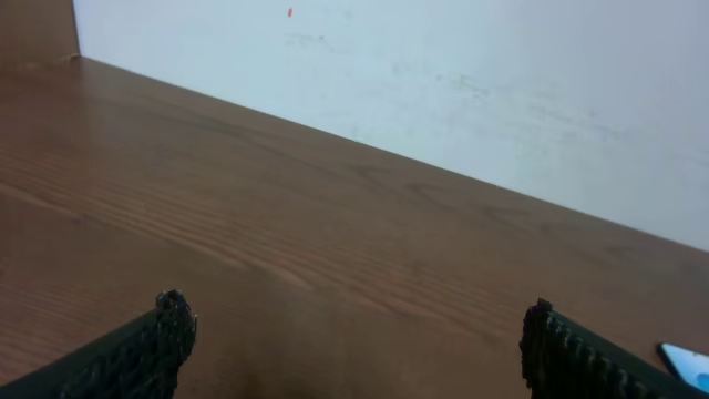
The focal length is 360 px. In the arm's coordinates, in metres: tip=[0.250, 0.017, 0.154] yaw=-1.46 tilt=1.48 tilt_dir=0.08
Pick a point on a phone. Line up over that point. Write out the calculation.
Phone: at (685, 361)
Spot straight below the gripper: below the picture
Gap right in the picture ≈ 0.386 m
Gap up in the picture ≈ 0.158 m
Picture right, in the arm's axes = (cos(yaw), sin(yaw)) = (cos(-1.46), sin(-1.46)) = (0.111, -0.994)
Picture up, in the arm's axes = (-sin(yaw), cos(yaw)) = (0.994, 0.111)
Move = gap right × picture right + gap up × picture up = 0.386 × (0.111, -0.994) + 0.158 × (0.994, 0.111) = (0.200, -0.366) m
Target = tip + move = (0.250, 0.017) + (0.200, -0.366) = (0.450, -0.349) m
Length of the move = √(0.200² + (-0.366)²) = 0.417 m
Lined up to begin with (within 0.02 m)? 0.417 ≥ 0.02, so no
